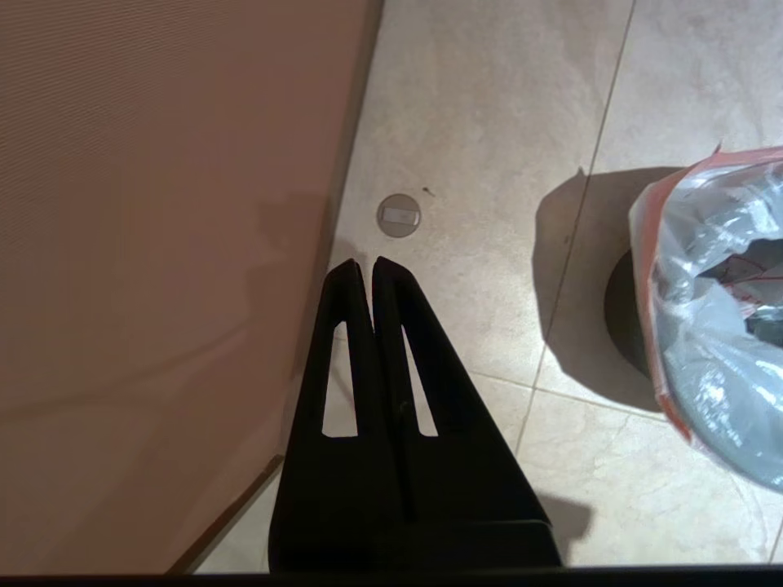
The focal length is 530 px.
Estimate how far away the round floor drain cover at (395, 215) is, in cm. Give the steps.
Actual span: about 5.8 cm
Edges: (377, 215), (420, 215)
Span in pixels = 420 - 377 = 43 px
Depth = focal length * actual span / span in pixels = 530 * 5.8 / 43 = 71.5 cm
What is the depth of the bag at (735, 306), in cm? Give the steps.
Actual span: about 23.4 cm
Edges: (735, 153), (735, 470)
Span in pixels = 470 - 153 = 317 px
Depth = focal length * actual span / span in pixels = 530 * 23.4 / 317 = 39.1 cm
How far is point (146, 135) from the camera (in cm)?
29.0
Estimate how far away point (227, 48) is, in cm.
35.4
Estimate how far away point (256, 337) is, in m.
0.541
